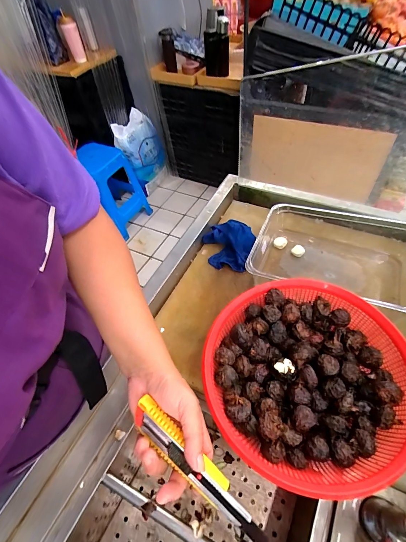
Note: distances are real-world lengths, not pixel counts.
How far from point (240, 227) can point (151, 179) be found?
1.47 metres

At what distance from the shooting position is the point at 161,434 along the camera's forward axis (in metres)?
0.28

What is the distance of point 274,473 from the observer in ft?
0.99

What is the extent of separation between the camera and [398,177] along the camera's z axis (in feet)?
4.54

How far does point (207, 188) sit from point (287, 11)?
99.7 centimetres

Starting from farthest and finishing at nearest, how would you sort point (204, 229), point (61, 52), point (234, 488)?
point (61, 52)
point (204, 229)
point (234, 488)

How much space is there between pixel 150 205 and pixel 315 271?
152.6cm

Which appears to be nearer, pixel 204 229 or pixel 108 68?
pixel 204 229

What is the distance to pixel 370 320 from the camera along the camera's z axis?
0.42m

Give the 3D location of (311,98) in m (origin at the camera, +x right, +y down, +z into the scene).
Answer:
(0.506, -0.795, 1.298)

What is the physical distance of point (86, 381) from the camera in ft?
1.21

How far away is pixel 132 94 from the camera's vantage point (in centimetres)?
163.4

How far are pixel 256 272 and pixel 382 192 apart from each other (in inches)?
50.97

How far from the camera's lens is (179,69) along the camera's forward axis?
151.5cm

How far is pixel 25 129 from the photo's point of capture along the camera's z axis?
226mm

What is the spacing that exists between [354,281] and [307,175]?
125.6 cm

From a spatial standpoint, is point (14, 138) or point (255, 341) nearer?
point (14, 138)

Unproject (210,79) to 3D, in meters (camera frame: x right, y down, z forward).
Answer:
(0.039, -0.950, 1.429)

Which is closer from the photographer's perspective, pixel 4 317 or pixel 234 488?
pixel 4 317

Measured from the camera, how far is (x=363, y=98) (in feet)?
3.69

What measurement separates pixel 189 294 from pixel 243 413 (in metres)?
0.28

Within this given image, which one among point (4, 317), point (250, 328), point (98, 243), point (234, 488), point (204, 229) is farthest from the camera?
point (204, 229)

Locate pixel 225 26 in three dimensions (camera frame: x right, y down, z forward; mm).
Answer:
(106, -1123, 1328)
